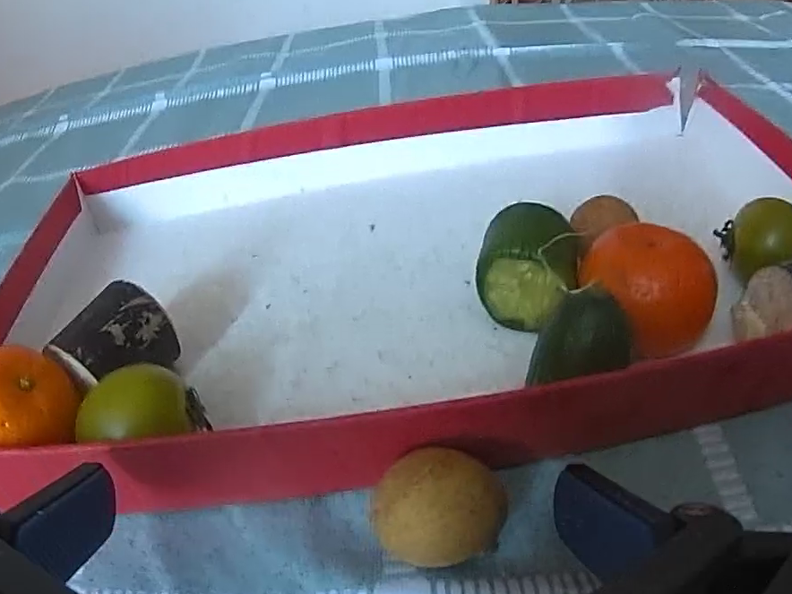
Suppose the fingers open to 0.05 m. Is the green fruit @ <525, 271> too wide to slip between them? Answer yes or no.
no
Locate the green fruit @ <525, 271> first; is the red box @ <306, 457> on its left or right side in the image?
left
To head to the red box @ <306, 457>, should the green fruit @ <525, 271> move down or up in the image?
down
